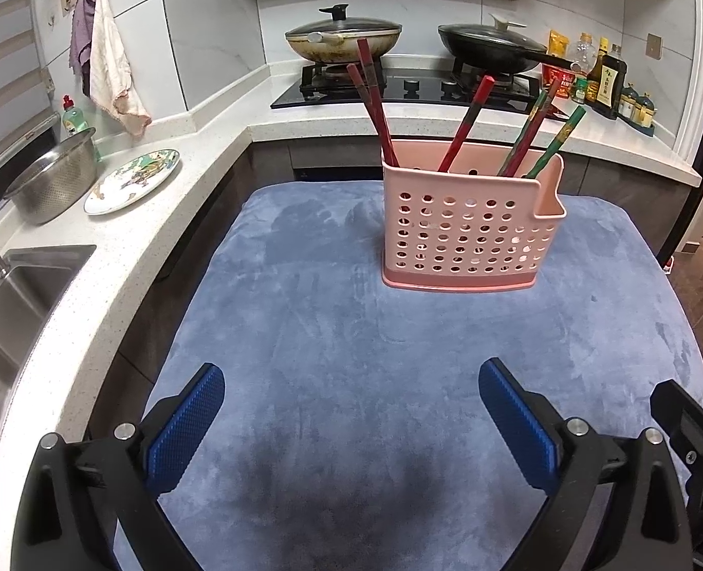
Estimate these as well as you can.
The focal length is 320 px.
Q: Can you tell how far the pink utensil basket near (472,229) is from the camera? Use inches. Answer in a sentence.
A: In this image, the depth of the pink utensil basket near (472,229) is roughly 10.6 inches.
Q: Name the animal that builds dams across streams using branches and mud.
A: The beaver builds dams from branches and mud.
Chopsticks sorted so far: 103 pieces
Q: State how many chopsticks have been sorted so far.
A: 103 pieces have been sorted so far.
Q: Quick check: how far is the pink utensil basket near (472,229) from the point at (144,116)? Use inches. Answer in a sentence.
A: The straight-line distance between the pink utensil basket near (472,229) and the point at (144,116) is 28.4 inches.
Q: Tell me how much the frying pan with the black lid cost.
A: I can't tell what the pan cost from a photo.
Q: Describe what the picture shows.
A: A gripper's two blue-padded fingers reach over a blue-covered surface holding a pink perforated basket of chopsticks, with a kitchen counter, a sink and a stove with two lidded pans around it.
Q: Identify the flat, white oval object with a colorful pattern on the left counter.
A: It's a decorated plate.
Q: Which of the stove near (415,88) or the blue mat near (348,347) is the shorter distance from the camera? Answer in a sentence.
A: Looking at the stove near (415,88) and the blue mat near (348,347), the camera sits closer to the blue mat.
